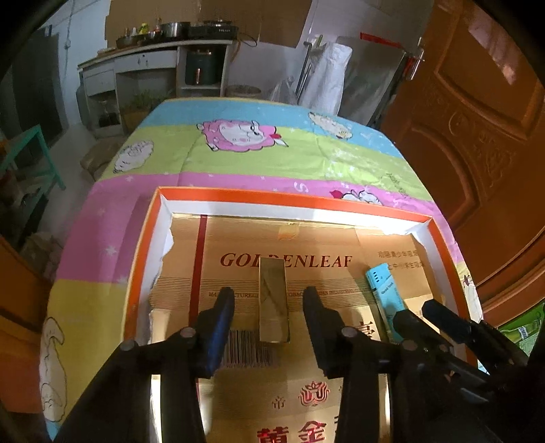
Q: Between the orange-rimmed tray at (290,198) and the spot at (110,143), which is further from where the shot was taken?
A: The spot at (110,143)
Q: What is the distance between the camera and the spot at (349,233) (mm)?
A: 197 millimetres
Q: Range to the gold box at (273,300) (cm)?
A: 12.5 centimetres
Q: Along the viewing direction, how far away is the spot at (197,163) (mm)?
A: 221 millimetres
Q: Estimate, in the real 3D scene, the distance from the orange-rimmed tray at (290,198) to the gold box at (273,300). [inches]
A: 3.3 inches
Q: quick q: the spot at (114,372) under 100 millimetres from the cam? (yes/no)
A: Yes
